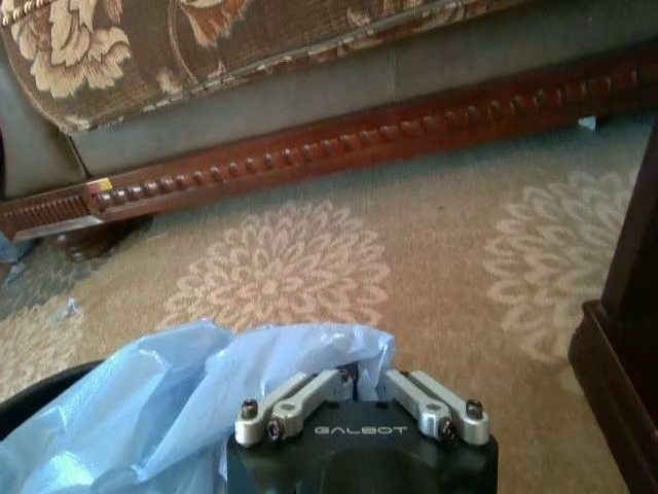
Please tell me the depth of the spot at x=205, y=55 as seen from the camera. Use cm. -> 51.7cm from the camera.
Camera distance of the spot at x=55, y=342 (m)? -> It's roughly 0.668m from the lens.
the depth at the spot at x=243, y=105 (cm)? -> That's 63.8cm.
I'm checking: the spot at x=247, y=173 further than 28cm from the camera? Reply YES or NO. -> YES
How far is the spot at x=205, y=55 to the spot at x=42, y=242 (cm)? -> Around 80.0cm.
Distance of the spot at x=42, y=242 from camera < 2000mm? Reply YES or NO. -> YES
